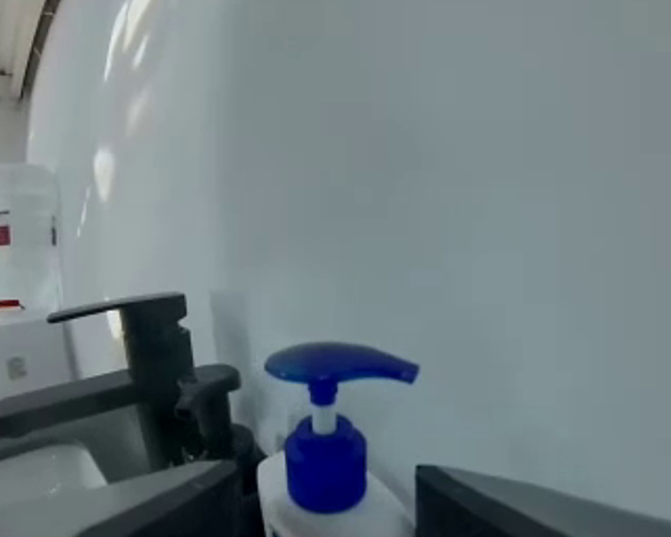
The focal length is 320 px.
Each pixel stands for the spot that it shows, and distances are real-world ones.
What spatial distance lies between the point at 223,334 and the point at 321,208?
0.145 metres

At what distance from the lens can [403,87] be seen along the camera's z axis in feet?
0.495

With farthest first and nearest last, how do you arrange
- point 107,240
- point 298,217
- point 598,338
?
point 107,240, point 298,217, point 598,338

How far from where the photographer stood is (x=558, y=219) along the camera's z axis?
114 mm

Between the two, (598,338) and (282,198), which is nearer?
(598,338)

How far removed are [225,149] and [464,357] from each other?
0.752 feet

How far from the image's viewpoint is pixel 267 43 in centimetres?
20.9

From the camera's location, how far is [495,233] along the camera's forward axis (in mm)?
130

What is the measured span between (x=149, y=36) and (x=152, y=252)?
0.293 metres

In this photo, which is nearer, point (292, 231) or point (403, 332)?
point (403, 332)

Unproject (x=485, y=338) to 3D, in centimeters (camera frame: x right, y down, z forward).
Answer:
(6.9, 3.1, 13.4)

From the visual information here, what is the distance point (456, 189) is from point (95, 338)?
2.354 ft

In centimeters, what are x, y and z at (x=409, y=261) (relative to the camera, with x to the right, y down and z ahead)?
(3.7, -0.4, 15.6)

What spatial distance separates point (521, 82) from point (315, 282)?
0.489 feet

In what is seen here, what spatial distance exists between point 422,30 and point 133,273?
41.7 centimetres

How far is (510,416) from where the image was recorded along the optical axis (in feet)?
0.415

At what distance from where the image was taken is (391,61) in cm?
15.3

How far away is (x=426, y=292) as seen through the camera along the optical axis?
0.151m

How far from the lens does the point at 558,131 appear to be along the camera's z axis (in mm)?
111

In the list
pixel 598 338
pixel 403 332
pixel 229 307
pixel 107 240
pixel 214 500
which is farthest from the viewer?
pixel 107 240

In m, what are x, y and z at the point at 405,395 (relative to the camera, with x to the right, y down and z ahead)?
(0.038, 0.068, 0.159)

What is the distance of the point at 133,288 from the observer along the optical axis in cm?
38.6

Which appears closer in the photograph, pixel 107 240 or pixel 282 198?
pixel 282 198
